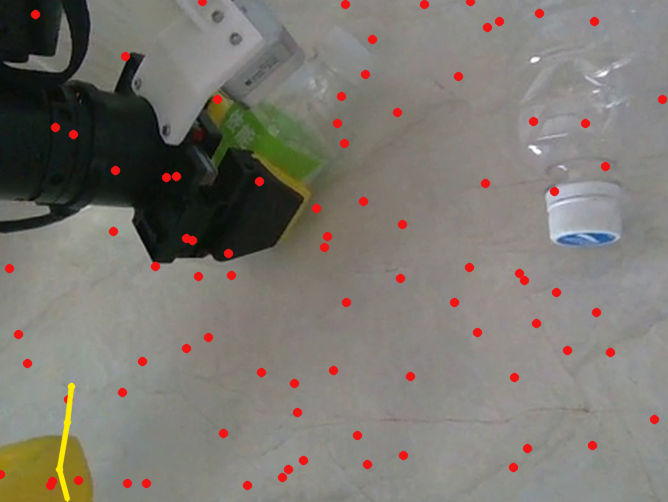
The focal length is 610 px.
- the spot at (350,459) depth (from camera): 317 mm.
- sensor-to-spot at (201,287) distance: 426 mm.
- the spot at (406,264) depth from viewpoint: 331 mm.
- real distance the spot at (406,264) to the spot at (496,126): 90 mm.
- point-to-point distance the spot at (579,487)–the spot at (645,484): 26 mm.
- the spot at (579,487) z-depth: 248 mm.
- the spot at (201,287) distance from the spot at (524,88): 249 mm.
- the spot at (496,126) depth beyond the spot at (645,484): 88 mm.
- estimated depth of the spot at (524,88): 317 mm.
